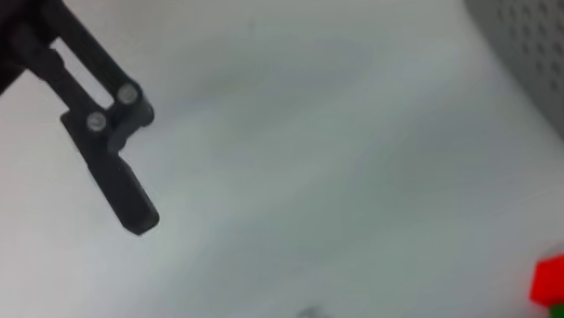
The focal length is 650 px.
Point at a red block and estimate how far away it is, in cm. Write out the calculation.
Position in the image: (558, 278)
Opposite edges: (554, 257), (558, 302)
Span in the image = √((558 − 554)² + (302 − 257)²) = 45 px
Actual span ≈ 1.6 cm
Distance from the camera = focal length × actual span / span in the image = 650 × 1.6 / 45 = 23.1 cm
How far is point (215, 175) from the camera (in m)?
0.322
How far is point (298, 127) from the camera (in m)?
0.319
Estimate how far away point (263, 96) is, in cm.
33.4
